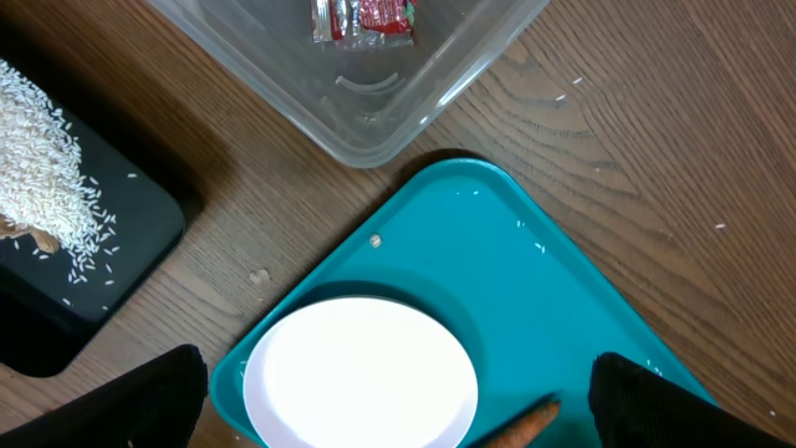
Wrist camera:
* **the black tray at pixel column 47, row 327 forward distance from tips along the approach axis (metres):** 0.172
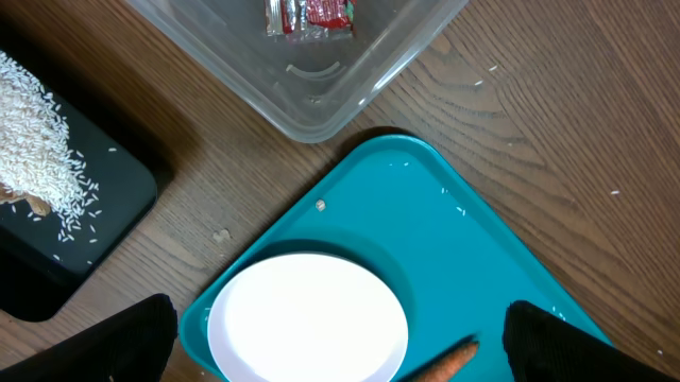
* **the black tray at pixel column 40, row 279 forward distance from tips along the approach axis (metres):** 0.172
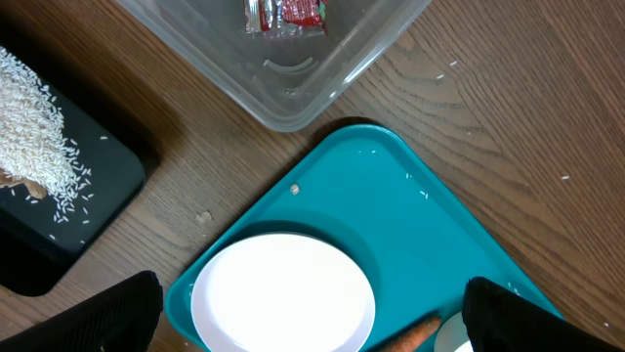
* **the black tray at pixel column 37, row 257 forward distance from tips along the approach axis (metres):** 0.176
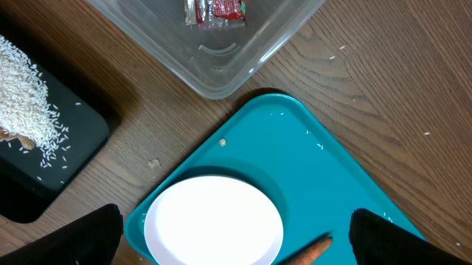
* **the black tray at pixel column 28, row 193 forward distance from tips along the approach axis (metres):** 0.172
